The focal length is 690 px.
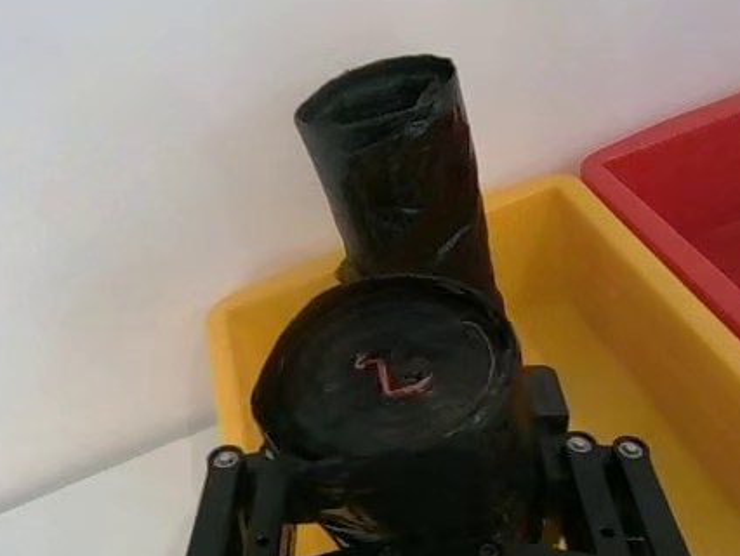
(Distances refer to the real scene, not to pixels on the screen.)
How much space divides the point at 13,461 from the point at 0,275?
0.365 feet

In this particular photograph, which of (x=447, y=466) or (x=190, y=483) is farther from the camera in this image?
(x=190, y=483)

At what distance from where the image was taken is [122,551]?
30.7 cm

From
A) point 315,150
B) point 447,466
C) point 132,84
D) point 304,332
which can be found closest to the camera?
point 447,466

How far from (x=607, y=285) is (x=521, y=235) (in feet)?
0.172

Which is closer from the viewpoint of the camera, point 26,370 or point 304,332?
point 304,332

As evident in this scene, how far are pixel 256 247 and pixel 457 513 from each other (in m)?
0.207

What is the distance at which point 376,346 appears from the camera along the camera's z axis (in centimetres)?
13.4

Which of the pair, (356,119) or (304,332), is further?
(356,119)

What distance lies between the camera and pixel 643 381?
283mm

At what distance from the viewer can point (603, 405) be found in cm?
29.2

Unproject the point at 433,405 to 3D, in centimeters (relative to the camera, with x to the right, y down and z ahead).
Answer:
(1.1, 2.2, 11.8)

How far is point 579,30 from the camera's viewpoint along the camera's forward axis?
295 millimetres

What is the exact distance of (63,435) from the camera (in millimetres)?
338

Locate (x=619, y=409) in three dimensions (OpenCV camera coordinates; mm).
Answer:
(108, 57, 288)

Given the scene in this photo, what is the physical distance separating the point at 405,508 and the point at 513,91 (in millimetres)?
226

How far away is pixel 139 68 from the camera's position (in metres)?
0.248

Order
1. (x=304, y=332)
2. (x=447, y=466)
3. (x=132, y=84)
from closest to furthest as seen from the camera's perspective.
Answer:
(x=447, y=466) → (x=304, y=332) → (x=132, y=84)

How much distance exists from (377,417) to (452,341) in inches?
0.87

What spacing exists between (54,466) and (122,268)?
126 mm

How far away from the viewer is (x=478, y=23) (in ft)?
0.916

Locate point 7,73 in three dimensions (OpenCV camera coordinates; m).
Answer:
(-0.120, -0.068, 0.237)

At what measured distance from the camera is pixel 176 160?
271mm
